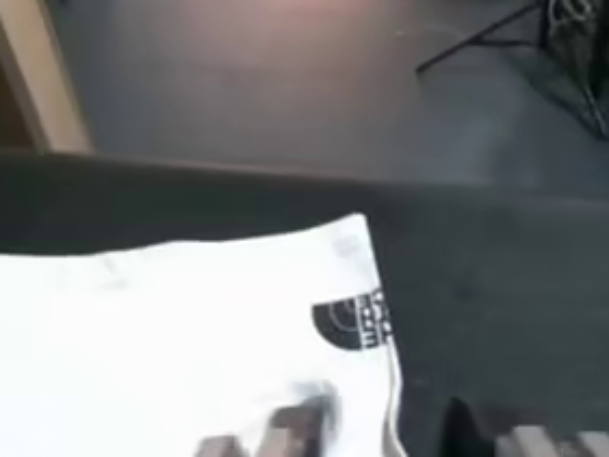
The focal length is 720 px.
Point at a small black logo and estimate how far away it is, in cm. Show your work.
Pixel: (354, 319)
Endpoints: (319, 331), (389, 315)
Size in pixels = √((389 − 319)² + (331 − 315)²) = 72 px
True size ≈ 2.6 cm
Depth = focal length × true size ÷ size in pixels = 720 × 2.6 ÷ 72 = 26.0 cm
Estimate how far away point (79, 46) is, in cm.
243.9
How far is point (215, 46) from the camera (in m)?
2.401
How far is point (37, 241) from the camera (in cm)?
29.8
